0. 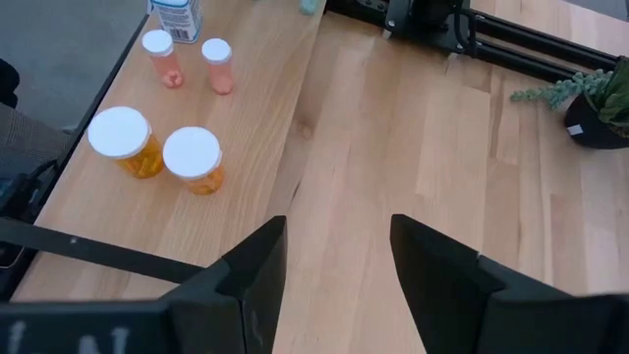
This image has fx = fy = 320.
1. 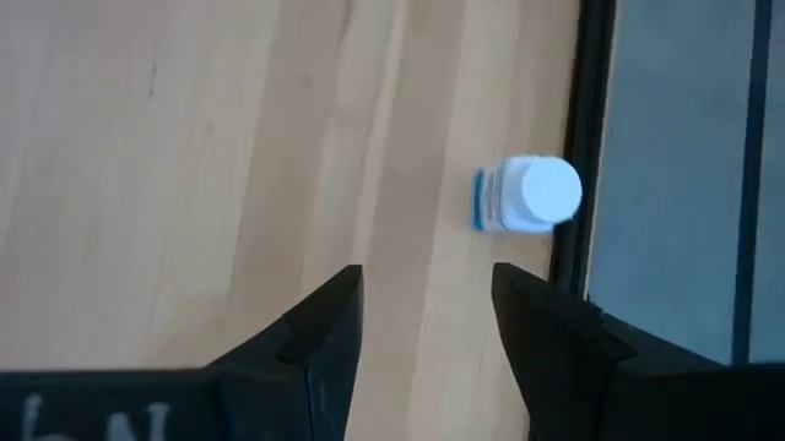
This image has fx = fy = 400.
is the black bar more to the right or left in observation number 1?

right

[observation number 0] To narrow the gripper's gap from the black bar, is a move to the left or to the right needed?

left

